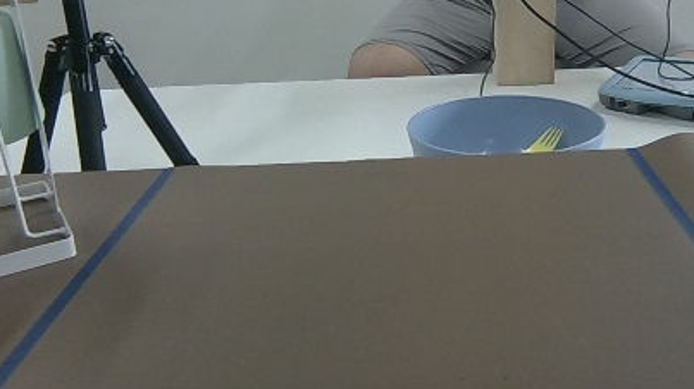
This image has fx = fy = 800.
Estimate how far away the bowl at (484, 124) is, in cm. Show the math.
Real size ≈ 19.7 cm
Edge pixels: (407, 129), (603, 119)
Size in the image = √((603 - 407)² + (129 - 119)²) = 196 px
Depth = focal length × real size / size in the image = 800 × 19.7 / 196 = 80.4 cm
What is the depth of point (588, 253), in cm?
51.5
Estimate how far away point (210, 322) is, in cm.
45.4
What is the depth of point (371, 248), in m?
0.534
